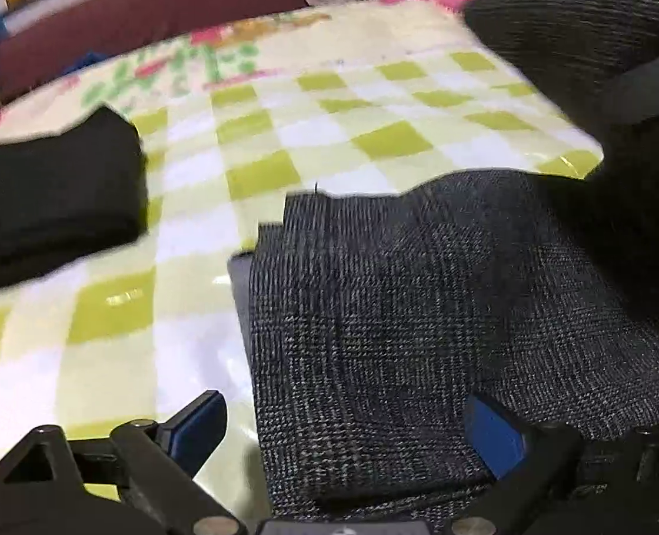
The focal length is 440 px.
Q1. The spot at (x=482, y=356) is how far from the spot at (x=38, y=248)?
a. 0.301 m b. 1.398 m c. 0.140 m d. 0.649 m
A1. a

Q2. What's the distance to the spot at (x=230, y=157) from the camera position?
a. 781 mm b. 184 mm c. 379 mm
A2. c

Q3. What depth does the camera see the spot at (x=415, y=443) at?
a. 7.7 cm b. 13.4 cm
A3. b

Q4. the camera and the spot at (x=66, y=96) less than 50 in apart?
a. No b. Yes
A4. b

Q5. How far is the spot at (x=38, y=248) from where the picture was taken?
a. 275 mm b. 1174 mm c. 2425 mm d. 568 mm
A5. a

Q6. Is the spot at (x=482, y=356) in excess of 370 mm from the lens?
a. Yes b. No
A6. b

